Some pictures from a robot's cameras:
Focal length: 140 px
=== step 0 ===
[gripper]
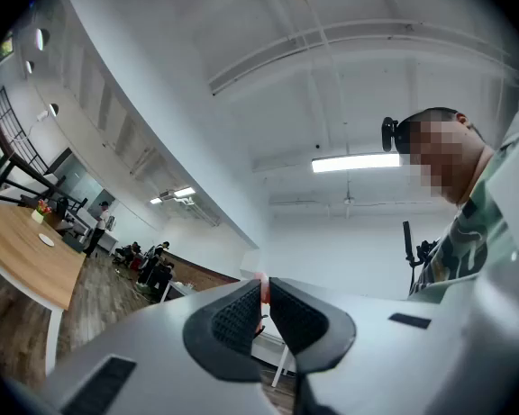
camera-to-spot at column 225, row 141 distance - 2.1 m
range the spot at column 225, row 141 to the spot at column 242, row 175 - 0.7 m
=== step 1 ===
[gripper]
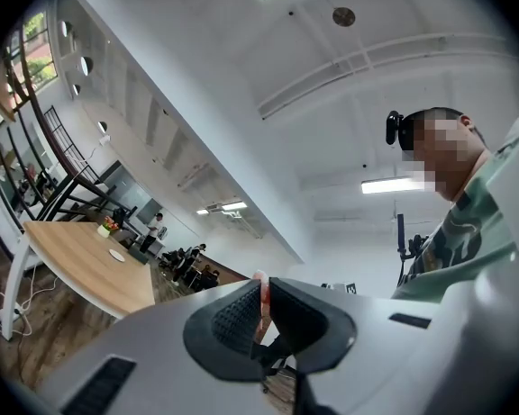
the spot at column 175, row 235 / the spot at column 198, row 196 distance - 2.3 m
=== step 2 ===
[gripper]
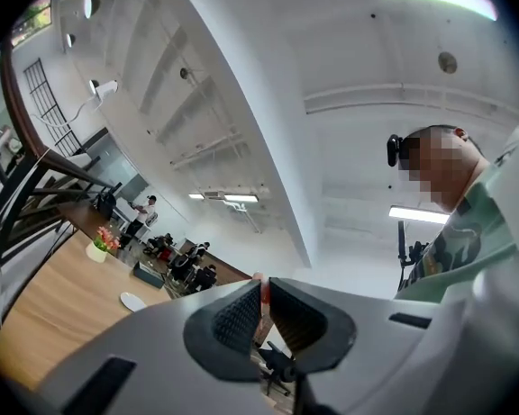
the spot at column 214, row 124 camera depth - 2.9 m
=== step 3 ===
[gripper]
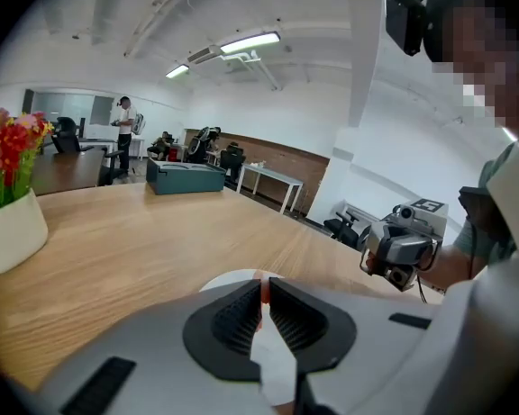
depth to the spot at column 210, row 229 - 0.3 m
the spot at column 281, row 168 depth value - 3.2 m
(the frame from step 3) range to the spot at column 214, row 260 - 0.2 m
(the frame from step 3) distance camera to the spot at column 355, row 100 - 1.3 m
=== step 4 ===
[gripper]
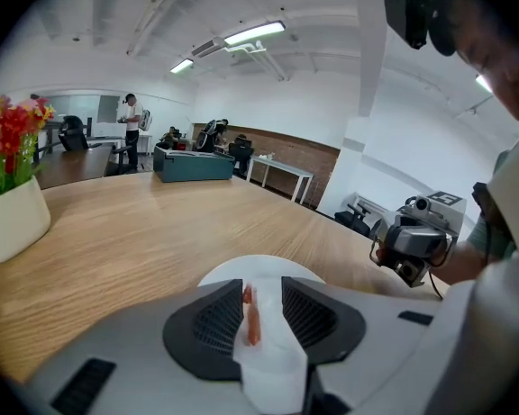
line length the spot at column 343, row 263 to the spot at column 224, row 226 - 0.2 m
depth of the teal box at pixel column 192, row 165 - 0.4 m
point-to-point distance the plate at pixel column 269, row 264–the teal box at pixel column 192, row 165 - 0.3 m
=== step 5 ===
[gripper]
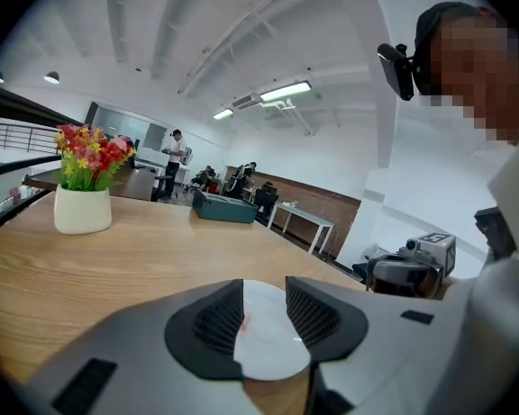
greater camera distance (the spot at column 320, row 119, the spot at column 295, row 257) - the spot at column 320, row 119
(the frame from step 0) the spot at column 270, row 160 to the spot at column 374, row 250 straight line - 2.5 m
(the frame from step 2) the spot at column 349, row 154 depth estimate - 1.9 m
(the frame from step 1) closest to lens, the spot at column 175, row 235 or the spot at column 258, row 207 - the spot at column 258, row 207
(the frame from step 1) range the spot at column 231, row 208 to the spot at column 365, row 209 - 3.4 m
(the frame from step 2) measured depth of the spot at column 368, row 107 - 1.2 m
